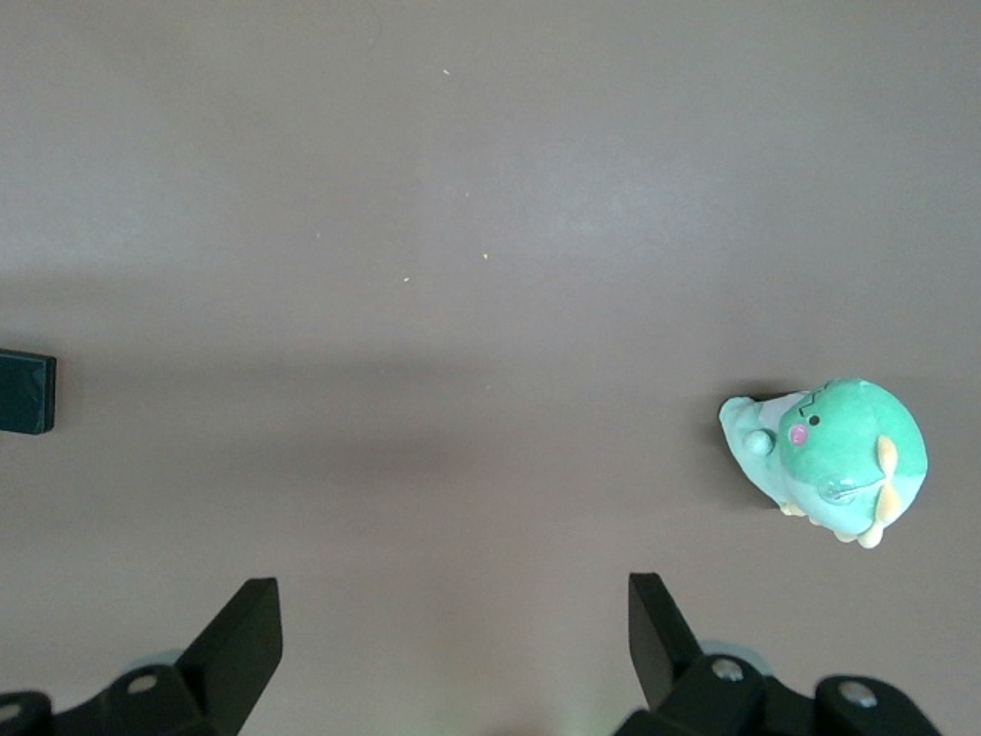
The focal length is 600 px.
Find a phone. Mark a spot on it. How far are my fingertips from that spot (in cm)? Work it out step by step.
Where the fingertips would meet: pixel (455, 586), depth: about 16.4 cm
Phone: pixel (26, 393), depth: about 61.0 cm
Ahead = object depth - fingertip depth = 61.0 - 16.4 = 44.6 cm
Right of the fingertips: about -47.5 cm
Down from the fingertips: about -3.6 cm
Straight-line distance = sqrt(ahead^2 + right^2 + down^2) = sqrt(44.6^2 + (-47.5)^2 + (-3.6)^2) = 65.3 cm
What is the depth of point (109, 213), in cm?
59.7
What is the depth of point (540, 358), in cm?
61.1
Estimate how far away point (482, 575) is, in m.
0.649
